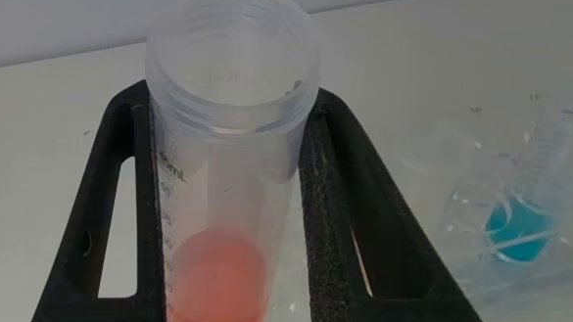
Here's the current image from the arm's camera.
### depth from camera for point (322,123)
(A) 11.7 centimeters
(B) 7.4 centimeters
A

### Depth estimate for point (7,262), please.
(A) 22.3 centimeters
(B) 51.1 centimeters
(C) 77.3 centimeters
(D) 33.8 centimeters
D

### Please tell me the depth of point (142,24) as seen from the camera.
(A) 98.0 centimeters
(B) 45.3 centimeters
B

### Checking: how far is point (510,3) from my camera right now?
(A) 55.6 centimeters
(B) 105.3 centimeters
A

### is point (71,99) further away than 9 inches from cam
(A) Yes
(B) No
A

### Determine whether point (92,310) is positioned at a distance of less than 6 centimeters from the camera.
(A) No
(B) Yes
A

